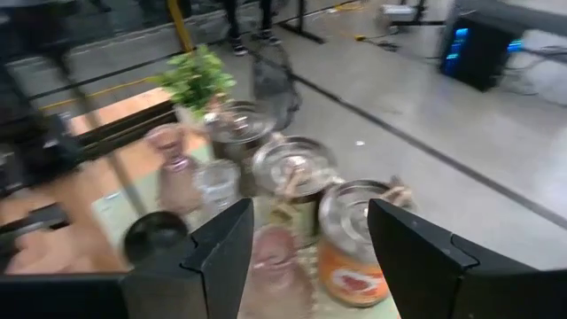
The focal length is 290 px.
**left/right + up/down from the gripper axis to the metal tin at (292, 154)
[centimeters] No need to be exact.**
Left 1 cm; down 3 cm.

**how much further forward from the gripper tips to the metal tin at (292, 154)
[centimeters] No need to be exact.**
16 cm.

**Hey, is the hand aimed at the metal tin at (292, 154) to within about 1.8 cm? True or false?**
False.

